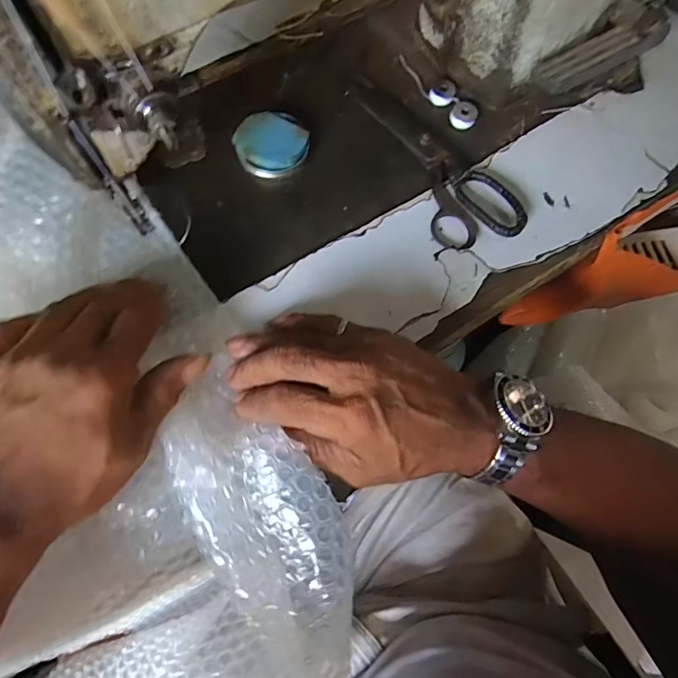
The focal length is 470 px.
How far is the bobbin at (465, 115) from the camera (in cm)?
38.4
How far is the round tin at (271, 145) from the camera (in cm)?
36.0
